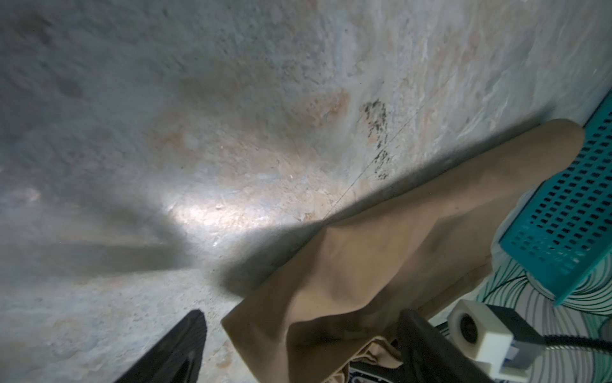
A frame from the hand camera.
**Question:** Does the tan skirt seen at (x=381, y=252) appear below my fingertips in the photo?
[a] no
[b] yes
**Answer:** a

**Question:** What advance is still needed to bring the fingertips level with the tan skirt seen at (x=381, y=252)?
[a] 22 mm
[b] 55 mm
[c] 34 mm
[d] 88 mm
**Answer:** b

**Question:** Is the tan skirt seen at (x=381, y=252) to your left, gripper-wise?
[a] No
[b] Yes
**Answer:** a

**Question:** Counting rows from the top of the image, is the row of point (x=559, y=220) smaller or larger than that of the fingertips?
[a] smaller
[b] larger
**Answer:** a

